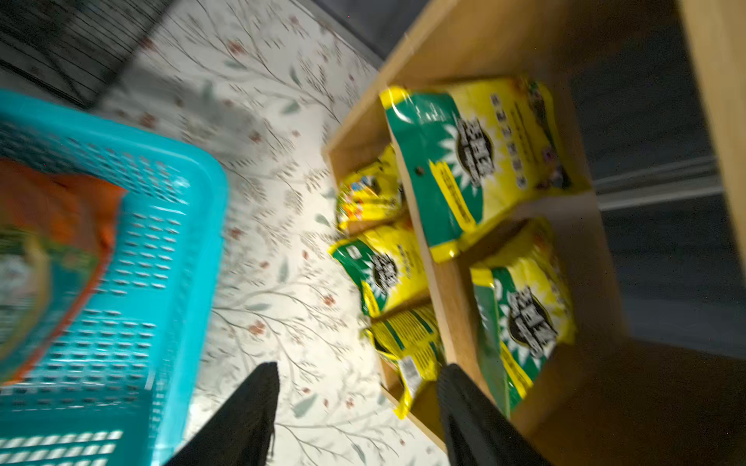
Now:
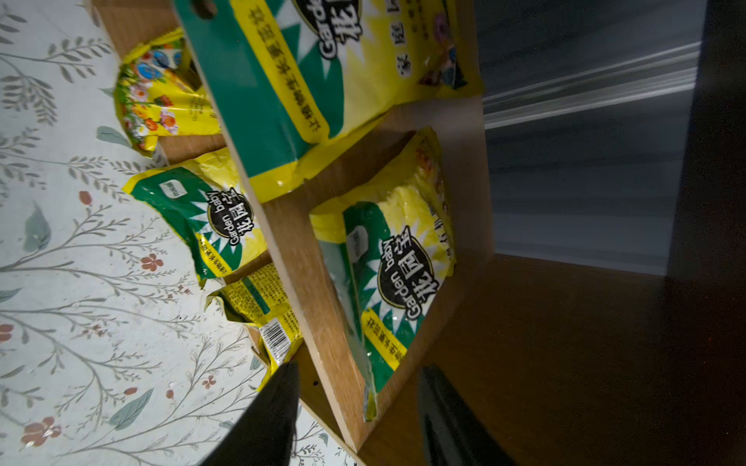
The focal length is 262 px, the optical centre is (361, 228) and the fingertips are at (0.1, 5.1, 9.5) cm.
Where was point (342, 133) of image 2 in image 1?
[482, 223]
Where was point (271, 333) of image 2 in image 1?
[406, 367]
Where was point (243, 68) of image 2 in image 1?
[434, 196]
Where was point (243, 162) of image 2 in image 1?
[426, 239]
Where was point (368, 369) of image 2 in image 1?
[503, 387]
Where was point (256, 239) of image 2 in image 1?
[397, 291]
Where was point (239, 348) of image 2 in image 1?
[371, 382]
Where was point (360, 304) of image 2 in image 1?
[498, 333]
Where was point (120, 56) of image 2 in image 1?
[335, 177]
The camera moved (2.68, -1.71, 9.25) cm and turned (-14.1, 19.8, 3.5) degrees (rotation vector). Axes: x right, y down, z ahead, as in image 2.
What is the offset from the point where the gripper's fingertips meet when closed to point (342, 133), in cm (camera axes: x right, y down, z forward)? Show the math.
Same point in image 1: (482, 223)
Lens distortion: small
Without the rotation = (482, 223) rotated by (14.1, -19.8, -3.5) degrees = (384, 155)
Disparity in x = 384 - 342 = 42 px
Pixels from centre = 384 - 361 = 23 px
Depth = (focal length · move right - pixels from centre · move ahead) / disparity = (262 · 2.68 - 23 · 9.25) / 42 = (702.16 - 212.75) / 42 = 489.41 / 42 = 11.7 cm
Right of the camera ≈ -0.8 cm
Down from the camera ≈ -4.0 cm
From the fingertips = (right, down, depth) - fingertips = (-0.8, -4.0, 11.7) - (0.1, 5.1, 9.5) = (-0.9, -9.1, 2.2) cm
Between the fingers? no
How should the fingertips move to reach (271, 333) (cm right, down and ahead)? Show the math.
Same point in image 1: (406, 367)
Lens distortion: small
Without the rotation = (406, 367) rotated by (14.1, -19.8, -3.5) degrees = (320, 292)
Disparity in x = 320 - 271 = 49 px
Pixels from centre = 320 - 361 = -41 px
Depth = (focal length · move right - pixels from centre · move ahead) / disparity = (262 · 2.68 - (-41) · 9.25) / 49 = (702.16 - (-379.25)) / 49 = 1081.41 / 49 = 22.1 cm
Right of the camera ≈ -7.6 cm
Down from the camera ≈ 8.3 cm
From the fingertips = (right, down, depth) - fingertips = (-7.6, 8.3, 22.1) - (0.1, 5.1, 9.5) = (-7.7, 3.2, 12.6) cm
Between the fingers? no
